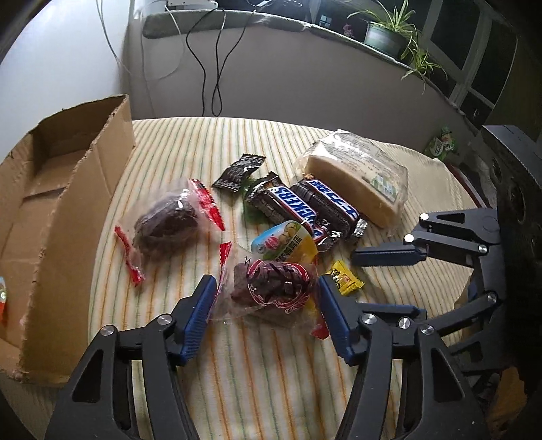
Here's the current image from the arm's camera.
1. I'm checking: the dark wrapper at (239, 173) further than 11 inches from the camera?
no
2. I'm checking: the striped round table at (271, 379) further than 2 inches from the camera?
yes
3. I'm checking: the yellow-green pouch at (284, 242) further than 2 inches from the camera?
yes
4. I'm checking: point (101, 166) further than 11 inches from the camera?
no
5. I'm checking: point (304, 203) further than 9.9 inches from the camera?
no
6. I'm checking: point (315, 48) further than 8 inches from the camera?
yes
